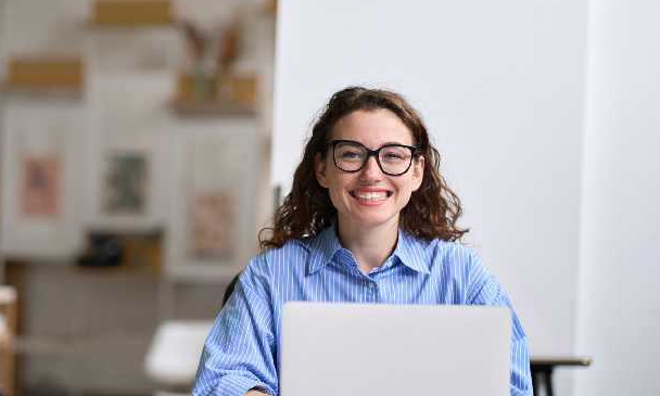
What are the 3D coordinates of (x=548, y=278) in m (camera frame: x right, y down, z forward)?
(0.62, 0.23, 2.96)

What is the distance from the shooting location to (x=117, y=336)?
7.41 metres

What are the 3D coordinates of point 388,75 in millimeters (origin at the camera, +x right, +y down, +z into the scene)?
(166, -352, 2957)

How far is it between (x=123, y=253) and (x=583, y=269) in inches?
184

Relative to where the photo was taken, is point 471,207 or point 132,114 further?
point 132,114

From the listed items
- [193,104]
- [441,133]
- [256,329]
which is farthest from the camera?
[193,104]

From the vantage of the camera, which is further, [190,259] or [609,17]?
[190,259]

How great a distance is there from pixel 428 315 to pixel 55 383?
6.62 m

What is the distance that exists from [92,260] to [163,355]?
305 centimetres

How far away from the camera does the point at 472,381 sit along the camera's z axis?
1.30 metres

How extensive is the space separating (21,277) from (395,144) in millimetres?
6075

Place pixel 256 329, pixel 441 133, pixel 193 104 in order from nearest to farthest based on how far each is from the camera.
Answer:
pixel 256 329 → pixel 441 133 → pixel 193 104

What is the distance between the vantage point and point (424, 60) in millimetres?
2954

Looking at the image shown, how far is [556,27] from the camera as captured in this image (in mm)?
2959

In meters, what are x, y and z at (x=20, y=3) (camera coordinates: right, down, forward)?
(-2.29, -1.43, 7.51)

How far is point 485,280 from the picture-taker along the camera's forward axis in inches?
80.2

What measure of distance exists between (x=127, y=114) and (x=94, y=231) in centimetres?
85

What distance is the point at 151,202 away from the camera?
23.6ft

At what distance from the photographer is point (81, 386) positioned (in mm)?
7401

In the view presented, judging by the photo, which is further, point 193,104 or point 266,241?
point 193,104

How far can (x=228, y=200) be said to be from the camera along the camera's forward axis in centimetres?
700

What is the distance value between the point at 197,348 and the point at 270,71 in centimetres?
343

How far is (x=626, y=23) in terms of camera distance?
9.86 feet
